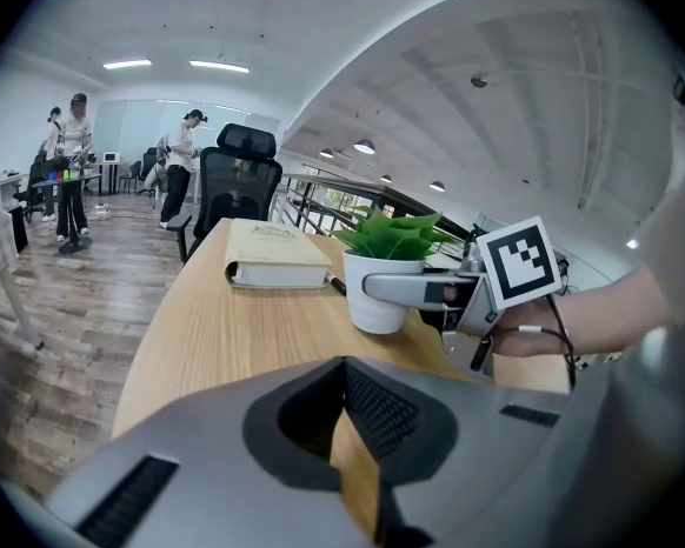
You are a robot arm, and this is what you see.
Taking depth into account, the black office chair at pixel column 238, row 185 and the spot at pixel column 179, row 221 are 44.6cm apart.
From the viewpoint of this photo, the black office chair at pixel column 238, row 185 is 92.4cm away.
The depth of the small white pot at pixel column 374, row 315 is 21.0cm.
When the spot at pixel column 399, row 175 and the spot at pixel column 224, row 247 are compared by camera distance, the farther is the spot at pixel column 399, row 175.
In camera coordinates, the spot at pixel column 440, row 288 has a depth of 15.4cm.
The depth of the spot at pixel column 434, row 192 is 629.8cm.
